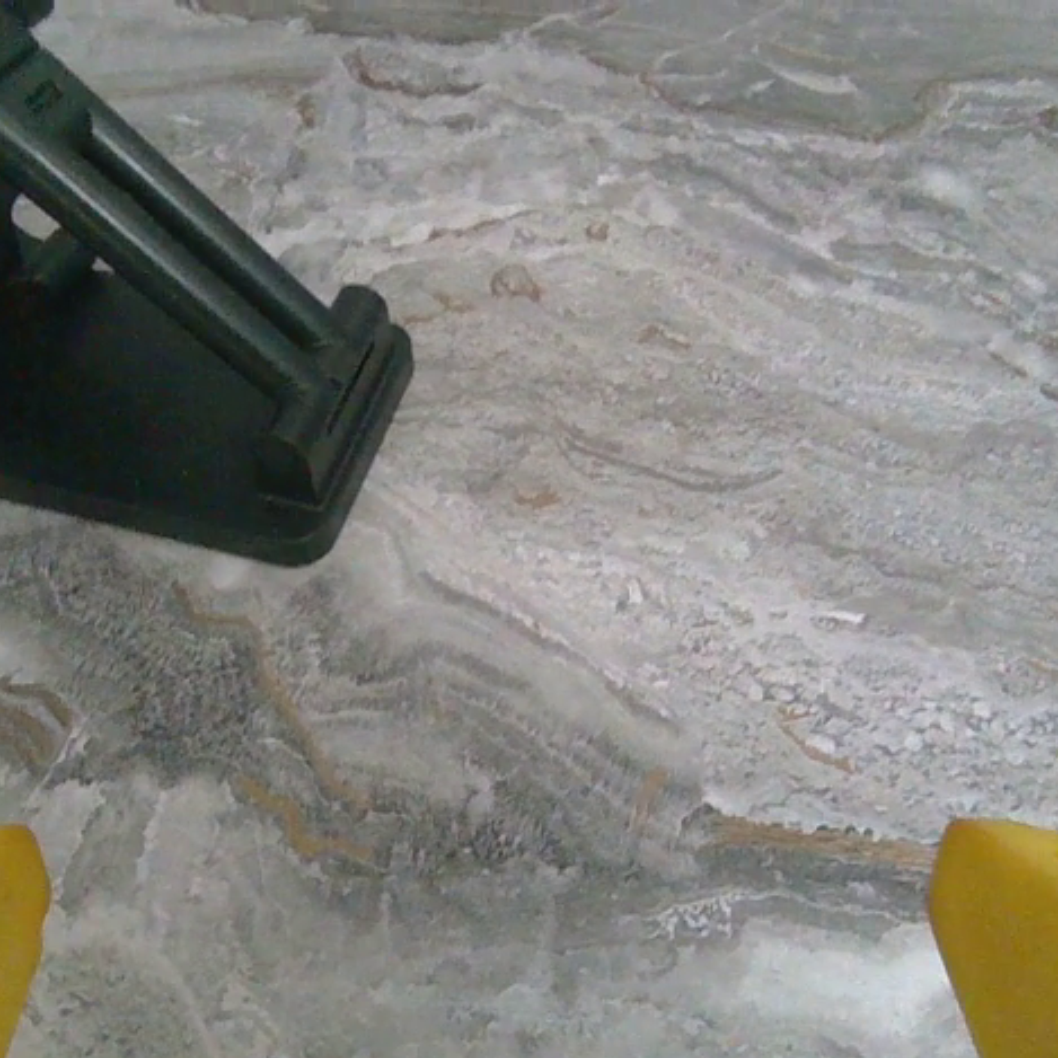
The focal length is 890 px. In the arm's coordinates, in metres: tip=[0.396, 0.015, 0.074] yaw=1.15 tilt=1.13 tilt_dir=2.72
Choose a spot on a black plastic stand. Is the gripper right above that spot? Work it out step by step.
Black plastic stand: at (122, 339)
Where the gripper would land: (481, 998)
Gap right in the image ≈ -0.086 m
Gap up in the image ≈ 0.139 m
Image right, in the arm's axes = (cos(yaw), sin(yaw)) = (cos(1.15), sin(1.15)) = (0.408, 0.913)
Image up, in the arm's axes = (-sin(yaw), cos(yaw)) = (-0.913, 0.408)
Move = gap right × image right + gap up × image up = -0.086 × (0.408, 0.913) + 0.139 × (-0.913, 0.408) = (-0.162, -0.022) m
Goal = tip + move = (0.396, 0.015) + (-0.162, -0.022) = (0.234, -0.007) m
Distance to move = √((-0.162)² + (-0.022)²) = 0.163 m
Lined up (within 0.02 m)? 0.163 ≥ 0.02, so no
